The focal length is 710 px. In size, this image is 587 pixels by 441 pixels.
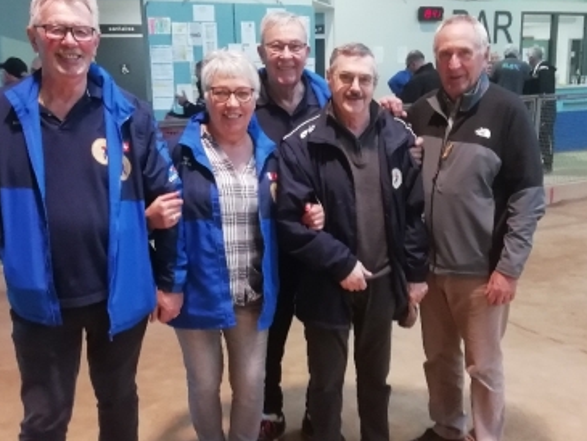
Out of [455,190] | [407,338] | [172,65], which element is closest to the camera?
[455,190]

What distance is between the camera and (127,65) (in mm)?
7772

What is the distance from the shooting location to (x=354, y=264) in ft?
7.42

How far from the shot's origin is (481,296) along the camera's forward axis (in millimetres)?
2432

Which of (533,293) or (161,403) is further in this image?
(533,293)

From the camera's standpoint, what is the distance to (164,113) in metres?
7.75

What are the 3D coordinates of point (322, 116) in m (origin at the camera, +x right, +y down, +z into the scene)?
(0.10, -0.34, 2.34)

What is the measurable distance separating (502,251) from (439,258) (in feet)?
0.70

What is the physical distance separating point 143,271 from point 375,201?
2.52ft

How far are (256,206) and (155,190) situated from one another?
1.10 feet

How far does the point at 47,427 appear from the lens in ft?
6.91

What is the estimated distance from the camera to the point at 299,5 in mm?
8335

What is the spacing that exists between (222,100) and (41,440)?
116cm

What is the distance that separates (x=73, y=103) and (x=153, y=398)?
1.72 meters

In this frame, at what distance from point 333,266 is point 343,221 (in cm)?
16

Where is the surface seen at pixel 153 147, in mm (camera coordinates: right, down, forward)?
(-416, -216, 2155)

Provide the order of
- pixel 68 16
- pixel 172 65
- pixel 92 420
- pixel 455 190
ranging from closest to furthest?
pixel 68 16, pixel 455 190, pixel 92 420, pixel 172 65

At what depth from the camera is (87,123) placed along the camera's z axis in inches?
80.4

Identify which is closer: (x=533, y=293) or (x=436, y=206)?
(x=436, y=206)

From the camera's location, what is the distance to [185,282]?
2.29 meters

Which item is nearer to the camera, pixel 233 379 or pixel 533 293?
pixel 233 379

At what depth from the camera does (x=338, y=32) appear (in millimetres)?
9678

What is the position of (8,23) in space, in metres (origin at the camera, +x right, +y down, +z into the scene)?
(-3.32, -2.30, 8.60)
